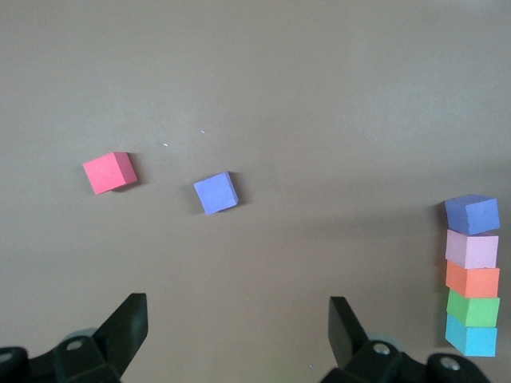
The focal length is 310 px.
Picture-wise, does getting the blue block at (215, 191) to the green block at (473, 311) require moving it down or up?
down
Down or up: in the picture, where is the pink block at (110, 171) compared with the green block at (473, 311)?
up
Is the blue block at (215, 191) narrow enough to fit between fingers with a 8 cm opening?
Yep
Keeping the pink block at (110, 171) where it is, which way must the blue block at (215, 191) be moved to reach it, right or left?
left
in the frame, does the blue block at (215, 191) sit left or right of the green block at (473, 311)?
left
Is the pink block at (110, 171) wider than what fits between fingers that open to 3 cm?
Yep
